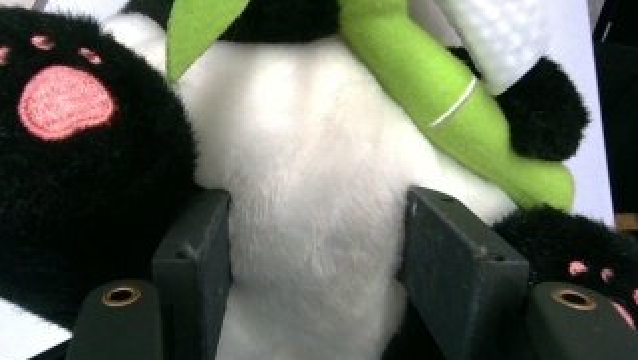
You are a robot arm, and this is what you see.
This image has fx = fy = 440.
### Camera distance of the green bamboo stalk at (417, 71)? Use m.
About 0.098 m.

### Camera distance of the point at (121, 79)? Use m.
About 0.077 m.

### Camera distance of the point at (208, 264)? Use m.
About 0.071 m.

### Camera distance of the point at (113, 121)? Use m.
About 0.074 m.

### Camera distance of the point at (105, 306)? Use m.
About 0.058 m.

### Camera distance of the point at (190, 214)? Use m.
About 0.082 m.

